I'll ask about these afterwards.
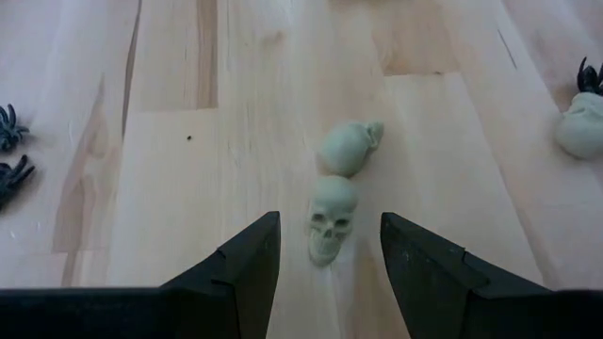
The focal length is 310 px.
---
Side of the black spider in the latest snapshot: left.
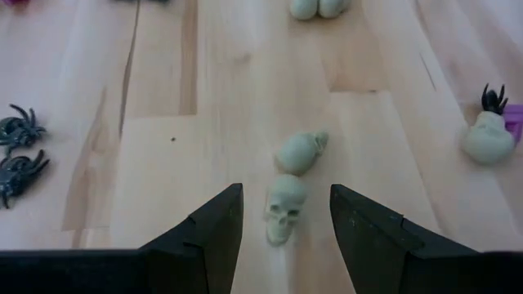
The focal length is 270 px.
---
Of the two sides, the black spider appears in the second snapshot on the left.
